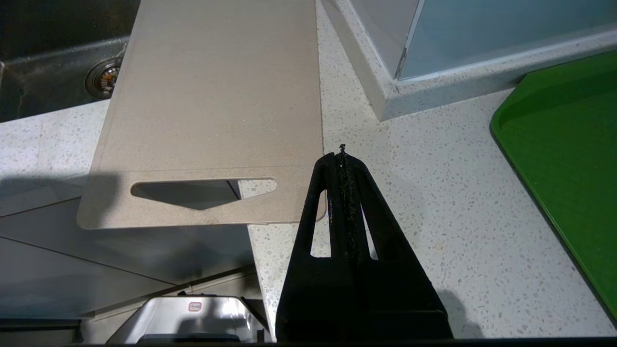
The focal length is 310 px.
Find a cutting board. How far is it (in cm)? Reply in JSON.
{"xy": [213, 118], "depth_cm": 37.2}
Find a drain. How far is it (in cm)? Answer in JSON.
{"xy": [101, 77], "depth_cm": 66.7}
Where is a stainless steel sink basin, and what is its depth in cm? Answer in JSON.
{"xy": [63, 35], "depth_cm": 66.0}
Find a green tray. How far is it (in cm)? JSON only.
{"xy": [553, 122], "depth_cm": 37.1}
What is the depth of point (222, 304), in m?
0.875
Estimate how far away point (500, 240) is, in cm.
31.0
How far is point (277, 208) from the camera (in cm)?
30.8
